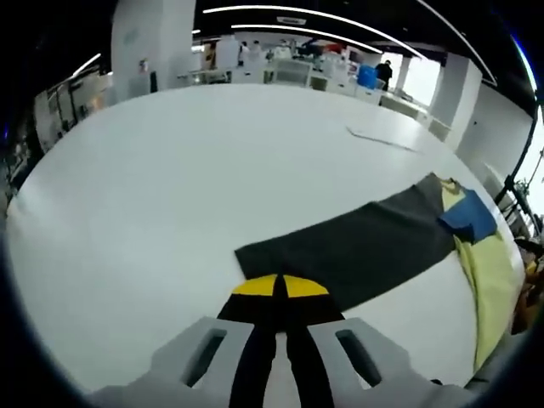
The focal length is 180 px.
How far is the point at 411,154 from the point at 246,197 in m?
0.461

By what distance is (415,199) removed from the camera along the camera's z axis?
0.251 metres

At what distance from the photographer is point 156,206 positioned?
200 mm

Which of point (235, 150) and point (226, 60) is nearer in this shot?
point (235, 150)

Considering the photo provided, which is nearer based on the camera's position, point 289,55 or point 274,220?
point 274,220

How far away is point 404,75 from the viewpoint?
347.6 centimetres

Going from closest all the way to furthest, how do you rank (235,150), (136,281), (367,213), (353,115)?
1. (136,281)
2. (367,213)
3. (235,150)
4. (353,115)

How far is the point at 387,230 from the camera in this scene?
19.9 centimetres

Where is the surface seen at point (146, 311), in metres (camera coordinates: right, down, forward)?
(-0.122, 0.101, 0.108)

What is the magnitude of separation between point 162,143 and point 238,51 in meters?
2.175

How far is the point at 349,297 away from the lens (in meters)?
0.142

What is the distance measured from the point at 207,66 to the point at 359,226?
8.522 ft

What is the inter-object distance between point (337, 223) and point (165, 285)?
0.650 feet

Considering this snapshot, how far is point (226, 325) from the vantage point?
5.6 cm

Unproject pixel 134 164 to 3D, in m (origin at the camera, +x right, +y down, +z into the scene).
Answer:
(-0.286, -0.072, 0.266)

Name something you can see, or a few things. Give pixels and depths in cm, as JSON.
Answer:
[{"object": "thin pale strip", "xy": [382, 138], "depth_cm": 42.1}, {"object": "grey sleeve", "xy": [357, 251], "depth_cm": 17.8}]

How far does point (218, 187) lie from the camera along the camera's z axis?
0.779 feet

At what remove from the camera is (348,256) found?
0.173 metres
